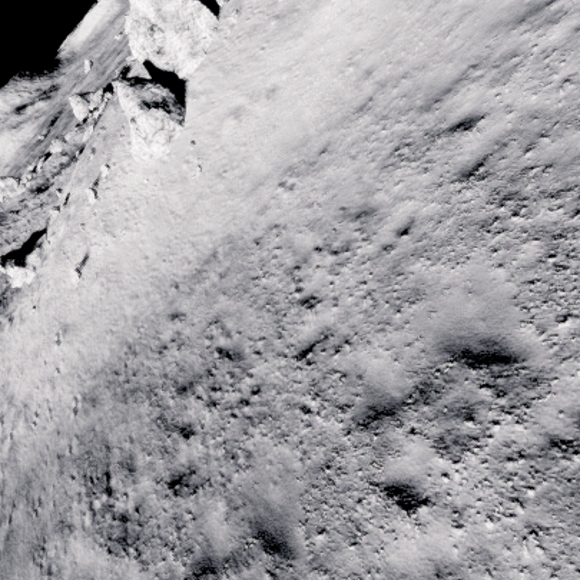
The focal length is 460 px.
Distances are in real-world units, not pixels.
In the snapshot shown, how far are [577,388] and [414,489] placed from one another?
2186 millimetres

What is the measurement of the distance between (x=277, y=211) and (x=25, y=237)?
126 feet

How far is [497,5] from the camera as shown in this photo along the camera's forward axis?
8197mm

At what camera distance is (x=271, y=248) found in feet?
36.3

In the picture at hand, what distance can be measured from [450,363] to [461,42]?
6.29m

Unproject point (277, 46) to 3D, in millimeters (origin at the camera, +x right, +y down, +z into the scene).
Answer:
(-438, -7833, 14360)

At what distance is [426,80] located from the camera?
902 centimetres

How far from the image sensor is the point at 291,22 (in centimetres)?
1412

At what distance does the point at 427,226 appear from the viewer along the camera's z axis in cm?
748

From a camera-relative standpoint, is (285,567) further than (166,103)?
No

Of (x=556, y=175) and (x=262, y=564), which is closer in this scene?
(x=556, y=175)

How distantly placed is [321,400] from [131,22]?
57.2 ft

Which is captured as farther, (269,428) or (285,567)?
(269,428)

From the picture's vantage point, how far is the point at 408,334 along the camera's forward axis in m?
6.81

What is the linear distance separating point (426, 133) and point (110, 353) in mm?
12025

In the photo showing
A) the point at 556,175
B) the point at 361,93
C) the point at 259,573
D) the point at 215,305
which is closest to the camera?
the point at 556,175

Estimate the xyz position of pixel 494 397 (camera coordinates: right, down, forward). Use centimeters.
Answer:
(232, 121, 541)

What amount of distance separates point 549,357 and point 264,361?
5433mm

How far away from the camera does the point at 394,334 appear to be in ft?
23.1

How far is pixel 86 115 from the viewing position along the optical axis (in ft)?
167

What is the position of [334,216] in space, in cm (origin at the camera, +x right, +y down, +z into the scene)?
(91, -155, 958)

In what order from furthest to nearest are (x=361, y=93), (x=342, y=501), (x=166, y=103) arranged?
(x=166, y=103) → (x=361, y=93) → (x=342, y=501)

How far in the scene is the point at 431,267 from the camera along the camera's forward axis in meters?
7.03
